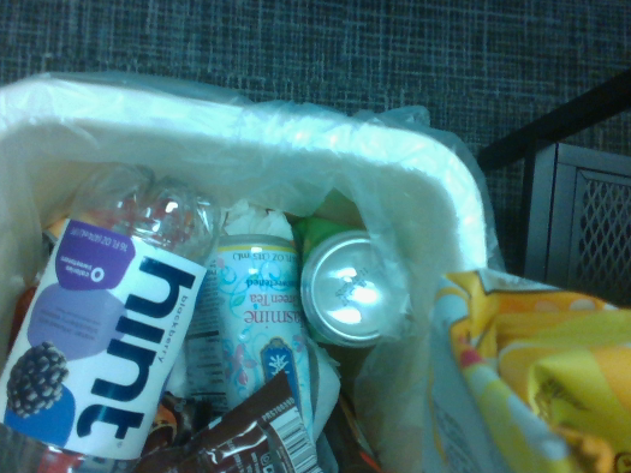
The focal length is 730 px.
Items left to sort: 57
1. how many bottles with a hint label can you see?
There is one bottle with a hint label.
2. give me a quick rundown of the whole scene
A white bin with a clear plastic liner holds a hint blackberry bottle, a jasmine green tea can, another can with its silver end showing, and a brown wrapper. A shiny yellow and orange package is at the lower right. Part of a black mesh-sided object stands on the carpet behind it.
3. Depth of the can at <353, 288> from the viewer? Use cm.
37.5
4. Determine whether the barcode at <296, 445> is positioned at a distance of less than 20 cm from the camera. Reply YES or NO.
NO.
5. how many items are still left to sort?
57 items
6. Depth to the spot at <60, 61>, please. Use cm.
69.4
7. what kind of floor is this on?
It's a dark blue-grey carpeted floor.
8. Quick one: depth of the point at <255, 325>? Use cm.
38.2
